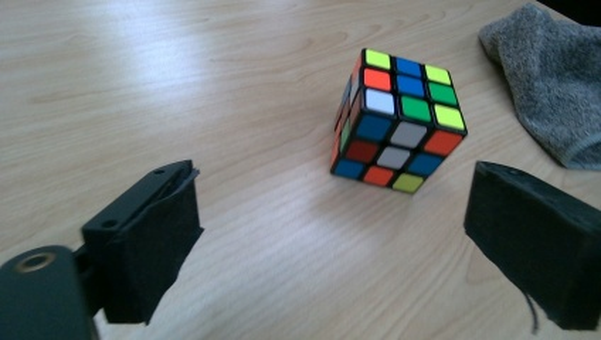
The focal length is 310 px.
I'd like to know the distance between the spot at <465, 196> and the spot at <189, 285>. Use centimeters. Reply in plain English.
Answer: The real-world distance between the spot at <465, 196> and the spot at <189, 285> is approximately 17.5 centimeters.
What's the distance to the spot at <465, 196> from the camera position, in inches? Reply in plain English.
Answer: From the viewpoint of this photo, the spot at <465, 196> is 7.9 inches away.
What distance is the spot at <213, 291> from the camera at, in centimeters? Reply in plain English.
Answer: In camera coordinates, the spot at <213, 291> has a depth of 13.9 centimeters.
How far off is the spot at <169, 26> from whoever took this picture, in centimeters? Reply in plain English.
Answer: The estimated depth of the spot at <169, 26> from the camera is 25.7 centimeters.
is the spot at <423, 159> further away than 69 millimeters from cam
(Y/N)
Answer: Y.
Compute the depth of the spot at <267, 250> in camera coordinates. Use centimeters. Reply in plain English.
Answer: The depth of the spot at <267, 250> is 15.6 centimeters.
